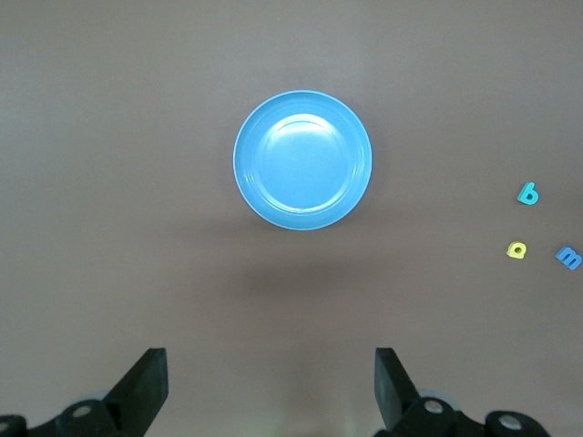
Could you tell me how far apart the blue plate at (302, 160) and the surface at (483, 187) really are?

27.6 cm

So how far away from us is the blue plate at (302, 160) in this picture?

52.0 cm

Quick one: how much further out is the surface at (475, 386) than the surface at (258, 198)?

8.6 cm

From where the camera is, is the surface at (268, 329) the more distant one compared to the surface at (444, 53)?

yes

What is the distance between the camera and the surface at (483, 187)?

53.1 cm

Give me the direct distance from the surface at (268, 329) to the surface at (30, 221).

41.4 cm

